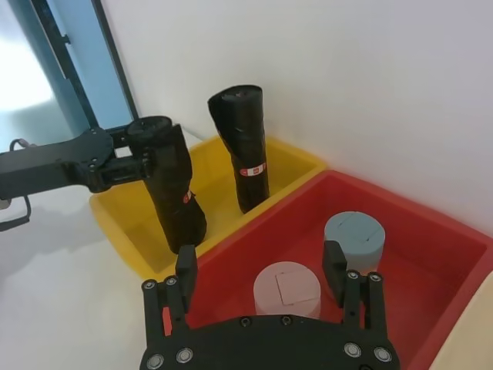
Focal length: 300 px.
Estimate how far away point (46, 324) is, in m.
0.329
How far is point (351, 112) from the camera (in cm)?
32.0
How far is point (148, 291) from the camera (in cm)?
14.3
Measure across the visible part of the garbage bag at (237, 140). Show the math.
Physical size ≈ 15.8 cm
Edges: (234, 86), (242, 211)
Size in the image = √((242 − 234)² + (211 − 86)²) = 125 px
